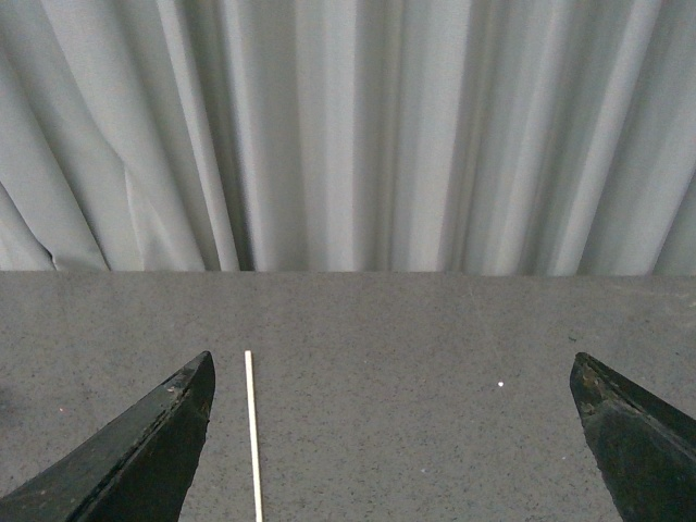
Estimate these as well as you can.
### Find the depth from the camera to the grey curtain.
0.577 metres

